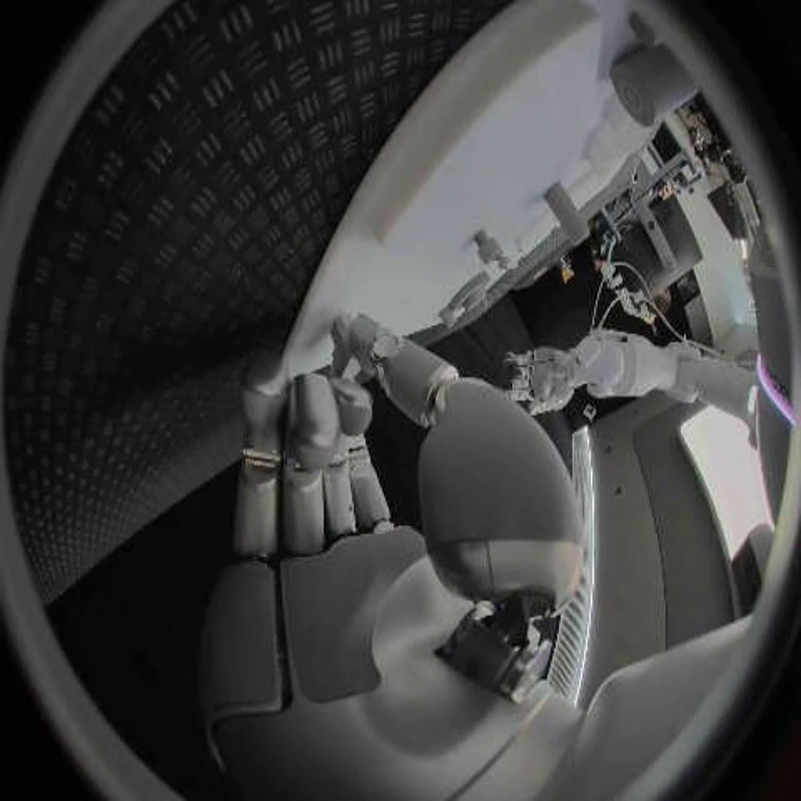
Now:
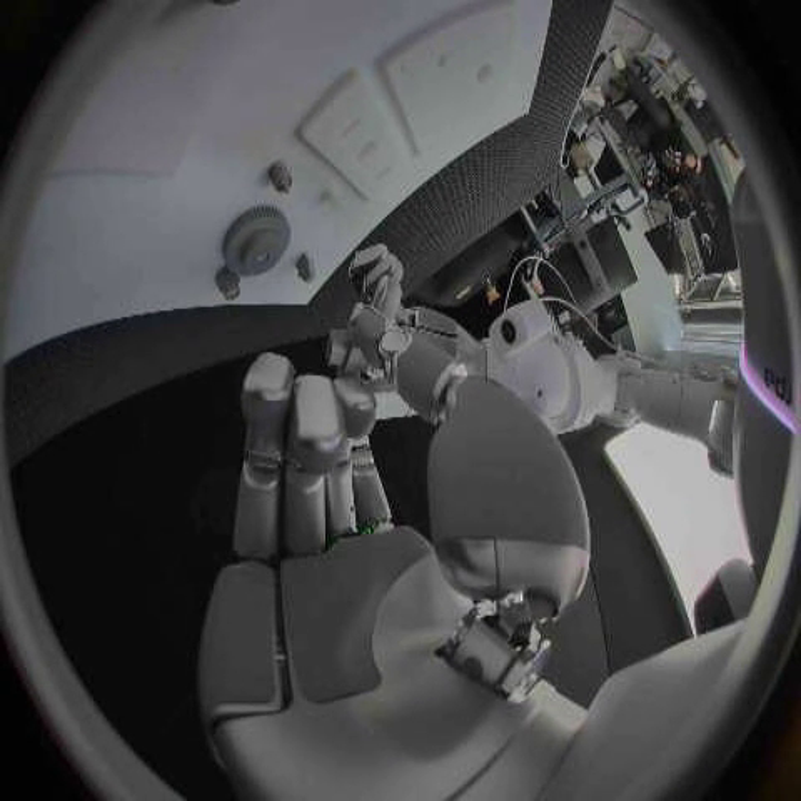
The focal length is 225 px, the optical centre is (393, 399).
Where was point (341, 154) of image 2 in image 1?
[527, 243]
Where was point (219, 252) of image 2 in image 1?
[449, 299]
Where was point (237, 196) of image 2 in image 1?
[477, 270]
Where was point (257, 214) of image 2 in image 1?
[481, 279]
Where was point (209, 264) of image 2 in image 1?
[441, 306]
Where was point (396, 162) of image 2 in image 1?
[544, 233]
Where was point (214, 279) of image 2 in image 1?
[436, 314]
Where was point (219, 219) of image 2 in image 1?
[462, 283]
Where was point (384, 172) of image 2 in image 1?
[536, 240]
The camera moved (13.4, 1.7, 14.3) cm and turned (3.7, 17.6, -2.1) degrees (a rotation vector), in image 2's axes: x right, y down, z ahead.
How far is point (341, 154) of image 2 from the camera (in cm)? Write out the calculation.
Same point in image 1: (527, 243)
Lens distortion: too large to triangulate
Estimated depth: about 13.1 cm
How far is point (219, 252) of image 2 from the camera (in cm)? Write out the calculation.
Same point in image 1: (449, 299)
Lens distortion: too large to triangulate
Estimated depth: about 13.9 cm
